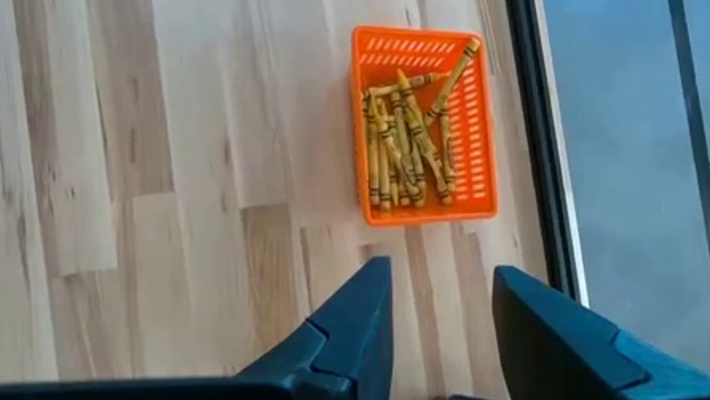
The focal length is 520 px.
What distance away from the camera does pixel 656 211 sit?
164.8 cm

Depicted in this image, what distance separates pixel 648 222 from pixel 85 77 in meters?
1.720

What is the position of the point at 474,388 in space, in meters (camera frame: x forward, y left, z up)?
(0.458, -0.109, -0.170)

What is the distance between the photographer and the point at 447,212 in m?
0.409

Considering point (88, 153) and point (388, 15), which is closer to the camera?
point (88, 153)

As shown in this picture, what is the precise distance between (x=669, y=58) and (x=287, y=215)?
181.8 cm

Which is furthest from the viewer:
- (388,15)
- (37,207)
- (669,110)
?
(669,110)

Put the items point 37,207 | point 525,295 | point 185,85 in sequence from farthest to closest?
1. point 185,85
2. point 37,207
3. point 525,295

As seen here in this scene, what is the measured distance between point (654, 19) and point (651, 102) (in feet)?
1.002

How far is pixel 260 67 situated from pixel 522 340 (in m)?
0.379

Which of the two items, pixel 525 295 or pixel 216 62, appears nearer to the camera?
pixel 525 295

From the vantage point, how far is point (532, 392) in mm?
82

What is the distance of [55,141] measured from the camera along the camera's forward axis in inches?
15.01

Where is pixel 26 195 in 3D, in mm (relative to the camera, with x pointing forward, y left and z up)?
(374, 223, 3)

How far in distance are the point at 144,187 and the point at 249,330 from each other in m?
0.133

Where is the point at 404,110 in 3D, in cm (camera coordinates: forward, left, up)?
(44.3, -4.4, 7.7)

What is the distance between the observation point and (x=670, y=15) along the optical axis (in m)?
1.739

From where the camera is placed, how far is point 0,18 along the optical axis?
0.377 m

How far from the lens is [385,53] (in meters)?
0.420

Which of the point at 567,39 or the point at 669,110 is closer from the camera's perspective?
the point at 567,39

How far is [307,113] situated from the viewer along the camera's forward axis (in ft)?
1.423

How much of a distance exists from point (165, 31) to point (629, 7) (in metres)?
1.760

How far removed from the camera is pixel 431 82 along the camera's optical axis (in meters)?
0.452
